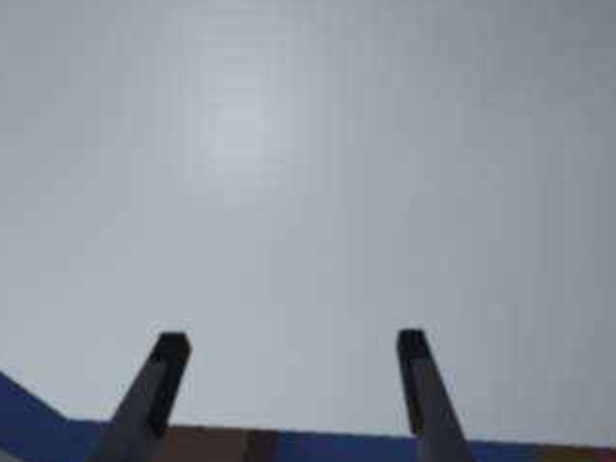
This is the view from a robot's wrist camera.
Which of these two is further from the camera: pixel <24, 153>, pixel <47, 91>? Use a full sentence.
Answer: In this photo, of pixel <24, 153> and pixel <47, 91>, the more distant one is pixel <24, 153>.
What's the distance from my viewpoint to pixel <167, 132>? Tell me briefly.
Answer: The depth of pixel <167, 132> is 32.6 cm.
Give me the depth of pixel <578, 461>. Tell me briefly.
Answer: The picture puts pixel <578, 461> at a depth of 196.0 cm.
